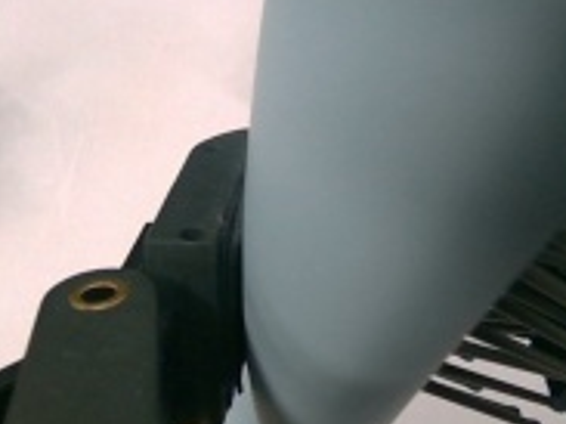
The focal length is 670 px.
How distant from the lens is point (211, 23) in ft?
1.34

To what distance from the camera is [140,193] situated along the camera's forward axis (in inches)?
13.34

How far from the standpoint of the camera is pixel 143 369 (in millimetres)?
64

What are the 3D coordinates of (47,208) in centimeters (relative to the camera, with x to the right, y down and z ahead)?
(-12.0, -0.2, 35.4)

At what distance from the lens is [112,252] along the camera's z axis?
0.32 m

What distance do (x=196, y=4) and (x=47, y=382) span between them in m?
0.39

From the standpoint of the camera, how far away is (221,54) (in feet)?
1.27

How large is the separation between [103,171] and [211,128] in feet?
0.20

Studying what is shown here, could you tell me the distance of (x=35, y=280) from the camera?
327mm

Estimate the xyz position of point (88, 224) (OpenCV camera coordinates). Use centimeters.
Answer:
(-9.5, 0.6, 33.8)

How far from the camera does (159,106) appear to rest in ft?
1.23

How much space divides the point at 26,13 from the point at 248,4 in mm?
184

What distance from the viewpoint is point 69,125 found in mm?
391

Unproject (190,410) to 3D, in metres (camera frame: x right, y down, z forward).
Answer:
(-0.011, 0.023, 0.081)

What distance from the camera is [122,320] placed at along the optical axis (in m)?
0.07
